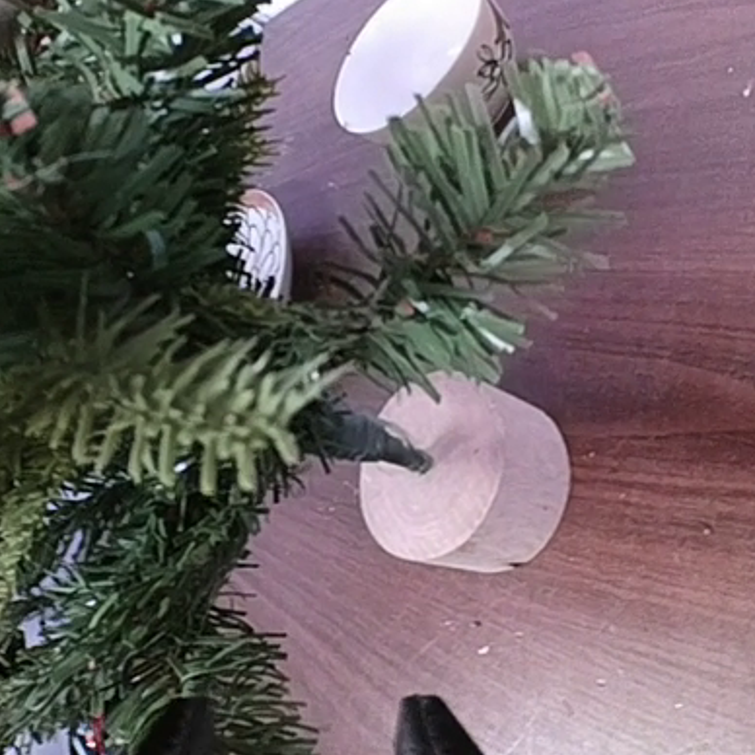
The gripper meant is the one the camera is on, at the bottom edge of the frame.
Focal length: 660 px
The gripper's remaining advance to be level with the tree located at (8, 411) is 20 mm.
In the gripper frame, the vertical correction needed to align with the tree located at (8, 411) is 45 mm up.
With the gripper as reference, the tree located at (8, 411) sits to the left.
